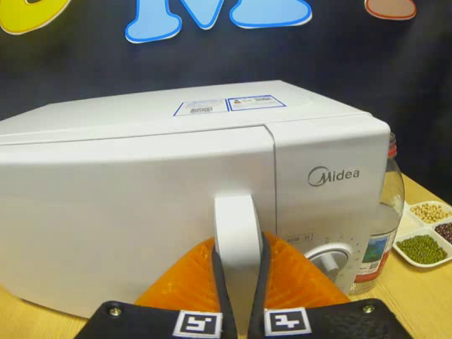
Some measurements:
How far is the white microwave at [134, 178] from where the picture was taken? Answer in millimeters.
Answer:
About 144mm from the camera.
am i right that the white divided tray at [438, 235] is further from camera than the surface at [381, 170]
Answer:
yes
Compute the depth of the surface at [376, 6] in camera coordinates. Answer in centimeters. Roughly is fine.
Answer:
The surface at [376, 6] sits about 39cm away.
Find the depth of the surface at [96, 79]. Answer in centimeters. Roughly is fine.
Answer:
The surface at [96, 79] sits about 47cm away.
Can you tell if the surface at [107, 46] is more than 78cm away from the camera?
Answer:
no
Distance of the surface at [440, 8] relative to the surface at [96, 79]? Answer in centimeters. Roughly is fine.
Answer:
About 78cm, straight-line.
